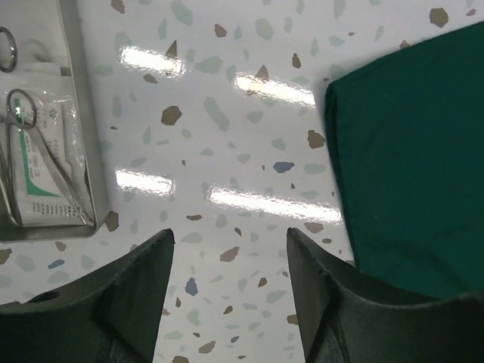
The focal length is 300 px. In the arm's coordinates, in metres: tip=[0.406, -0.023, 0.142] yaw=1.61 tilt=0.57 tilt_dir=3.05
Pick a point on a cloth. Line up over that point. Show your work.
Cloth: at (404, 116)
Spot straight below the gripper: (223, 173)
Error right in the picture ≈ 0.165 m
Error up in the picture ≈ 0.053 m
Picture right, in the arm's axes = (cos(yaw), sin(yaw)) = (cos(1.61), sin(1.61)) = (-0.039, 0.999)
Picture up, in the arm's axes = (-sin(yaw), cos(yaw)) = (-0.999, -0.039)
Move = error right × picture right + error up × picture up = 0.165 × (-0.039, 0.999) + 0.053 × (-0.999, -0.039) = (-0.059, 0.163) m
New position = tip + move = (0.406, -0.023) + (-0.059, 0.163) = (0.347, 0.140) m
Length of the move = √((-0.059)² + 0.163²) = 0.173 m
Already lined up (within 0.02 m)? 0.173 ≥ 0.02, so no
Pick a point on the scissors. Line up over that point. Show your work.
Scissors: at (26, 124)
Spot straight below the gripper: (223, 173)
Error right in the picture ≈ -0.148 m
Error up in the picture ≈ 0.046 m
Picture right, in the arm's axes = (cos(yaw), sin(yaw)) = (cos(1.61), sin(1.61)) = (-0.039, 0.999)
Picture up, in the arm's axes = (-sin(yaw), cos(yaw)) = (-0.999, -0.039)
Move = error right × picture right + error up × picture up = -0.148 × (-0.039, 0.999) + 0.046 × (-0.999, -0.039) = (-0.040, -0.150) m
New position = tip + move = (0.406, -0.023) + (-0.040, -0.150) = (0.366, -0.173) m
Length of the move = √((-0.040)² + (-0.150)²) = 0.155 m
Already lined up (within 0.02 m)? 0.155 ≥ 0.02, so no
